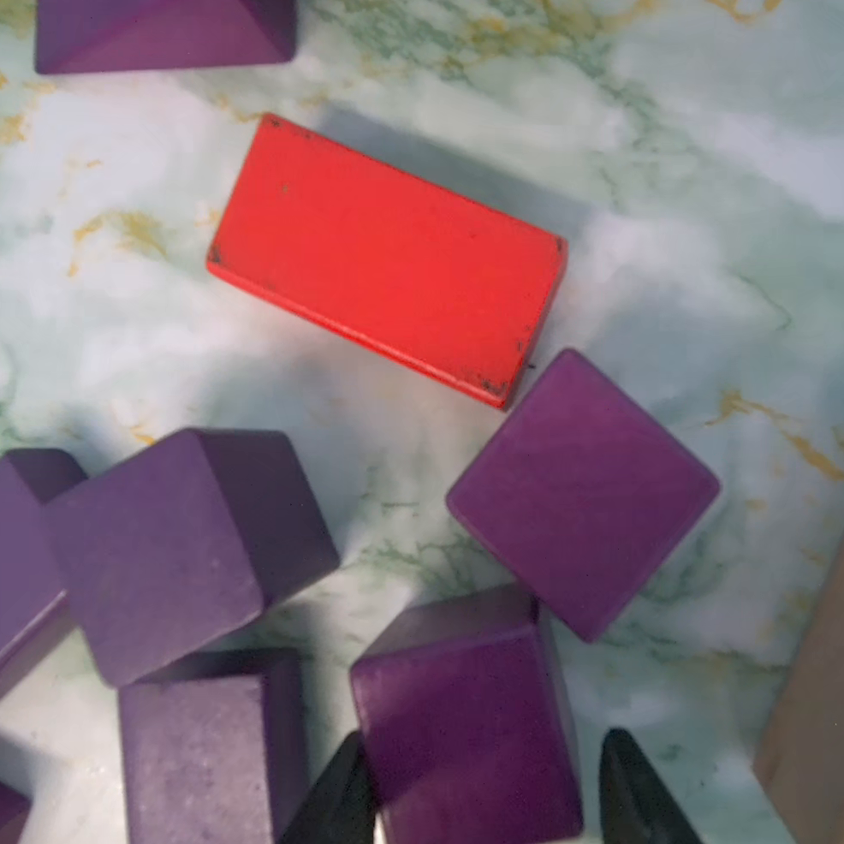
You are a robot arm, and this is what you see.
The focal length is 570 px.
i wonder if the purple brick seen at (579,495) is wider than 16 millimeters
Yes
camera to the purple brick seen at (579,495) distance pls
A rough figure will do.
Somewhere near 8 centimeters.
